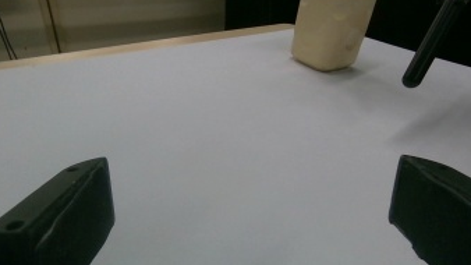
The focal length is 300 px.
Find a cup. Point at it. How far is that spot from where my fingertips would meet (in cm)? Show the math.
Where the fingertips would meet: pixel (247, 169), depth ≈ 11.4 cm
Cup: pixel (333, 25), depth ≈ 39.7 cm
Forward = object depth - fingertip depth = 39.7 - 11.4 = 28.3 cm
Right of the fingertips ≈ 13.8 cm
Down from the fingertips ≈ -17.1 cm
Straight-line distance = √(forward² + right² + down²) = √(28.3² + 13.8² + (-17.1)²) = 35.8 cm
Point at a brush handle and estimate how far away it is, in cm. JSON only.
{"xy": [428, 41], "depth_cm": 27.1}
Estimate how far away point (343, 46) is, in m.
0.418
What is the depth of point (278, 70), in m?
0.429
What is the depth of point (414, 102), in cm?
37.9
